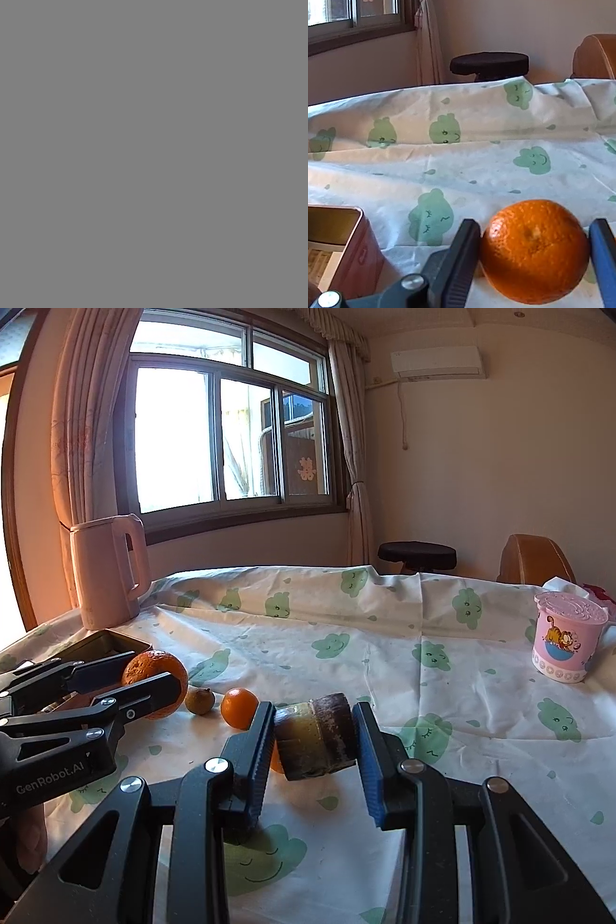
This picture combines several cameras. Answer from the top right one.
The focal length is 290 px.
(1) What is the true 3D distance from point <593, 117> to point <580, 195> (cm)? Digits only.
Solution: 17.5
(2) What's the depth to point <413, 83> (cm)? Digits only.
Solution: 237.4
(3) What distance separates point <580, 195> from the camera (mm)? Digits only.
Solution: 270
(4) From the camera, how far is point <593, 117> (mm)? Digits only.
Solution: 396
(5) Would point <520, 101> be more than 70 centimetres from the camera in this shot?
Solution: no
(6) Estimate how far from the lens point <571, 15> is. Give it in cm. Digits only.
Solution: 212.3
